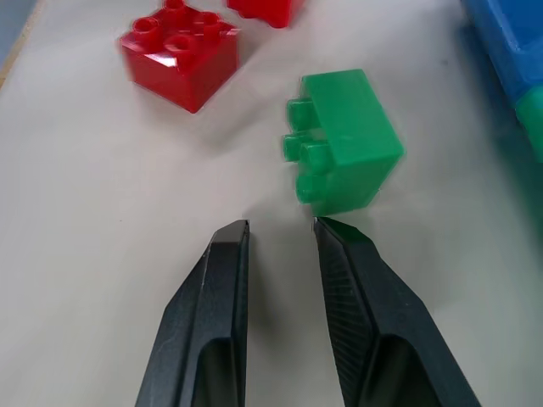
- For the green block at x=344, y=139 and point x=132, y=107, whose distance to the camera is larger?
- point x=132, y=107
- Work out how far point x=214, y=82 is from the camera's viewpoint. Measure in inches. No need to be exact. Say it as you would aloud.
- five inches
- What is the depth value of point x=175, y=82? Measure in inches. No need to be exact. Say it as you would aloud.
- four inches
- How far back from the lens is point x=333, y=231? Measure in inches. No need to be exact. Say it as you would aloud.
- three inches
